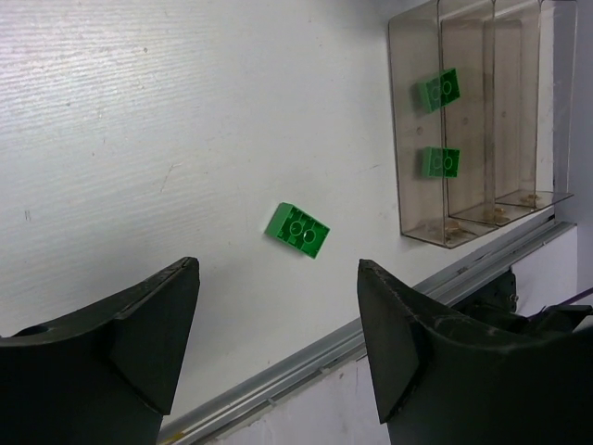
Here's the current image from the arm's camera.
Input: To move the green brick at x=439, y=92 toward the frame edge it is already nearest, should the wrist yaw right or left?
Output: left
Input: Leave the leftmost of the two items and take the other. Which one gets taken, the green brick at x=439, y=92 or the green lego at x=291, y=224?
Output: the green brick
